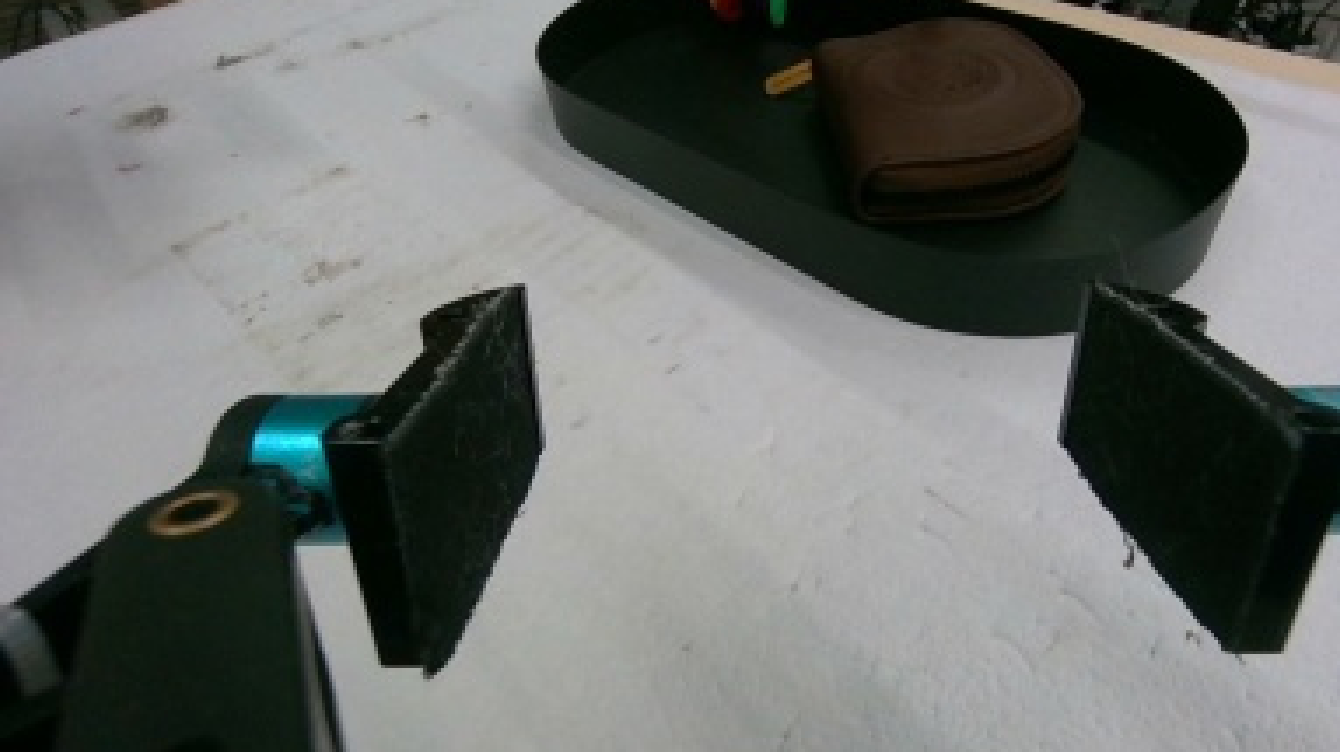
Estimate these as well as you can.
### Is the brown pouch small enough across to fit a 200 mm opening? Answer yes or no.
yes

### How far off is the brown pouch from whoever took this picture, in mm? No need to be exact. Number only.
264

